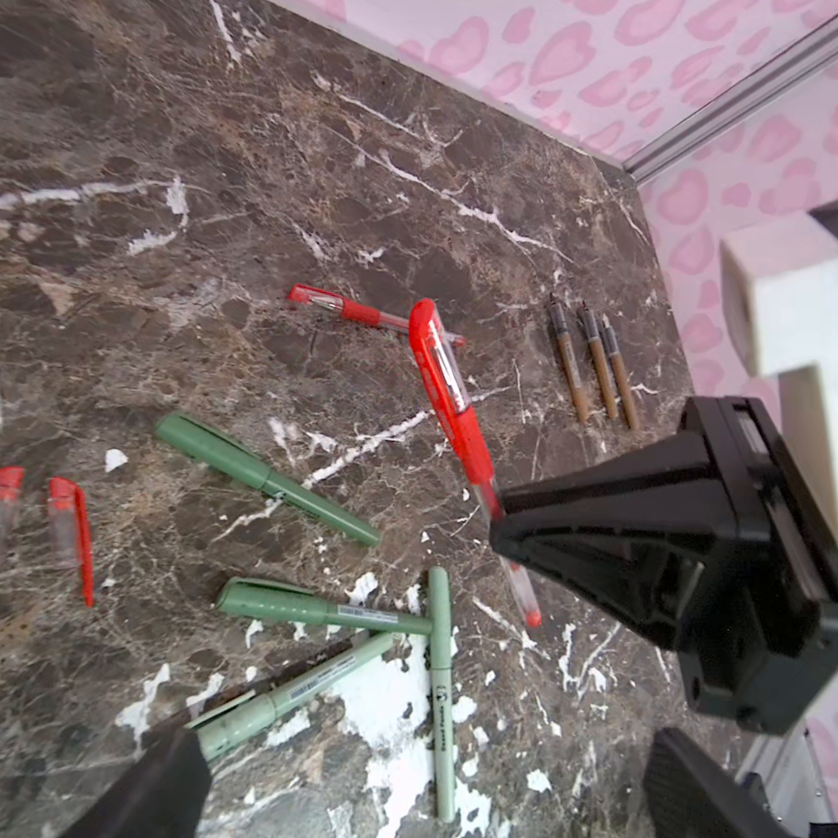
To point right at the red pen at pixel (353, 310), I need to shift 1.5 inches to the left and 0.4 inches up.
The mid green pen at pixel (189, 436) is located 8.1 inches from the end effector's fingertips.
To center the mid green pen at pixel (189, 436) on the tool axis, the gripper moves 4.3 inches to the left and 0.8 inches down.
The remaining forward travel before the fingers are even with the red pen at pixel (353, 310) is 11.4 inches.
